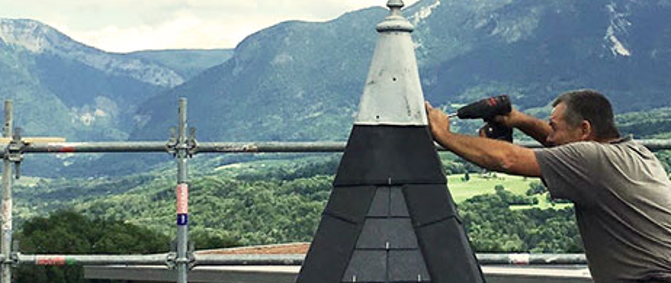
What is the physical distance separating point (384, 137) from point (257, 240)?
5877cm

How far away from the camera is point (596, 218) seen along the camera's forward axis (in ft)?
14.5

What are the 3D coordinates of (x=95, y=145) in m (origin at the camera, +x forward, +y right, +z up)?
(7.52, -1.60, -0.03)

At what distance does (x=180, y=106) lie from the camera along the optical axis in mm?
7503

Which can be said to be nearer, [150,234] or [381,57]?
[381,57]

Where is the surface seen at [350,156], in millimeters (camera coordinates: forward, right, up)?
(4770, 67, -62)

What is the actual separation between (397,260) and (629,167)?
3.34 ft

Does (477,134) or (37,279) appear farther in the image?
(37,279)

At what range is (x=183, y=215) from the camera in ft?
24.5

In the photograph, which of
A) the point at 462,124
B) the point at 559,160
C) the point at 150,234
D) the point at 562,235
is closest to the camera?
the point at 559,160

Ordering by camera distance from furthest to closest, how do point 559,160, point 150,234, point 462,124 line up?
point 150,234 > point 462,124 > point 559,160

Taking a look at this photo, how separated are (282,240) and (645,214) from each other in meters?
49.0

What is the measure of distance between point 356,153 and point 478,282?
0.76m

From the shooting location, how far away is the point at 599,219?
4.42 meters

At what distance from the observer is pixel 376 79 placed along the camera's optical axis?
4.86m

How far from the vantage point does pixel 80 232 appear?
61.7 metres

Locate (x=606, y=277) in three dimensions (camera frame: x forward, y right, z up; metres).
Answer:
(4.48, 1.11, -0.56)

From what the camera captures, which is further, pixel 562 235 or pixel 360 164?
pixel 562 235

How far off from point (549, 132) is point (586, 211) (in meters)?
0.45

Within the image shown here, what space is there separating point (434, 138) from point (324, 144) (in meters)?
2.83

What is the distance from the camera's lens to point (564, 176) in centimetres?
432

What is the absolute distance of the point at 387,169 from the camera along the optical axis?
471cm

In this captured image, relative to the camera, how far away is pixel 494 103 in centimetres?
468
